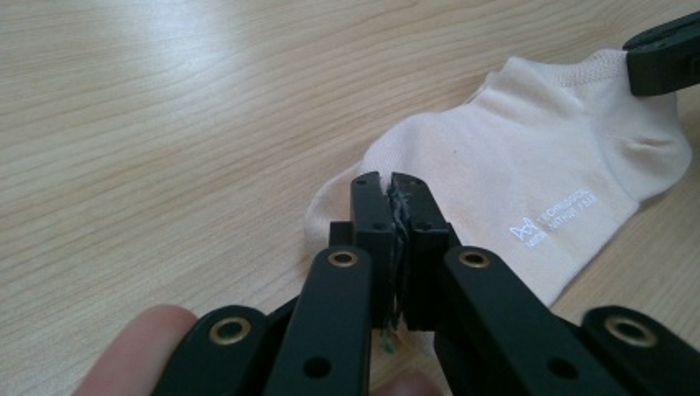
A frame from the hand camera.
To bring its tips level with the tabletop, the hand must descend 3 centimetres.
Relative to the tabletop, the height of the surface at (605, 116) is 2 centimetres.
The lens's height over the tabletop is 12 centimetres.
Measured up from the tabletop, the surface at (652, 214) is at 0 centimetres.
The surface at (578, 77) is 3 centimetres above the tabletop.
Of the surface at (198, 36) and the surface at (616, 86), the surface at (616, 86) is higher.
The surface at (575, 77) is 3 centimetres above the tabletop.
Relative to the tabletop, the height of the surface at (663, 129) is 2 centimetres.
